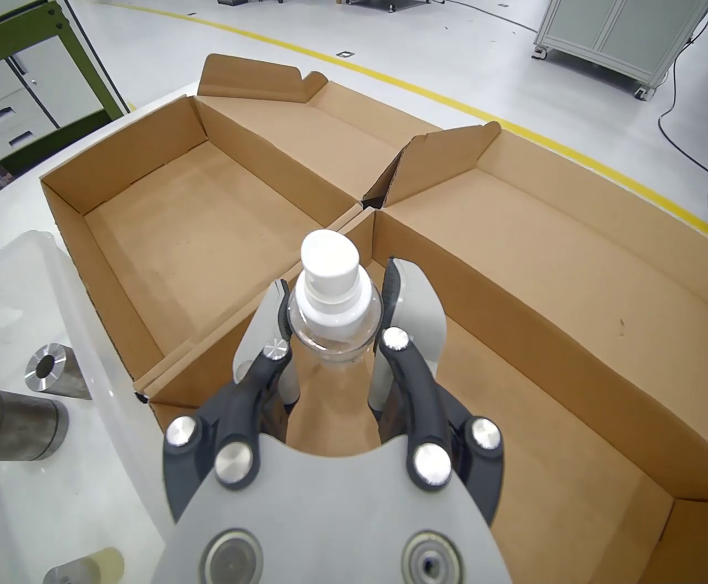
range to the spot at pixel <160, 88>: 1.778 metres
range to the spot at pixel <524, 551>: 0.156 metres
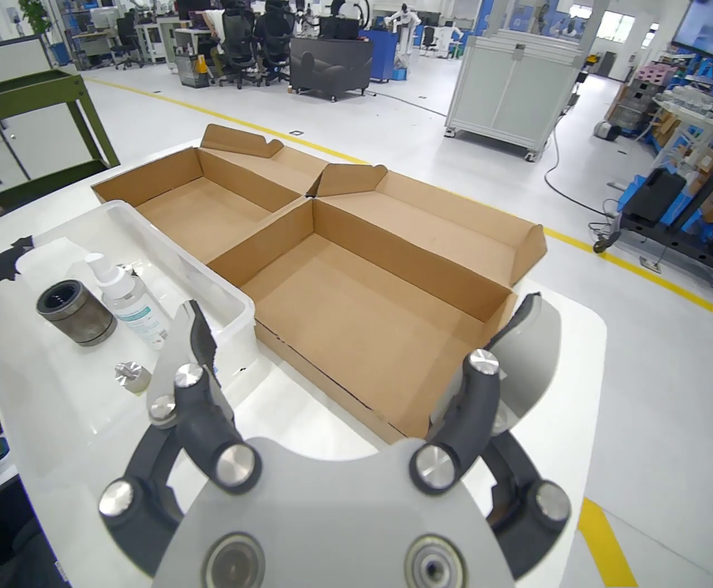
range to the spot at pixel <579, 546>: 0.593 metres
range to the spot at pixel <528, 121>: 2.046 metres
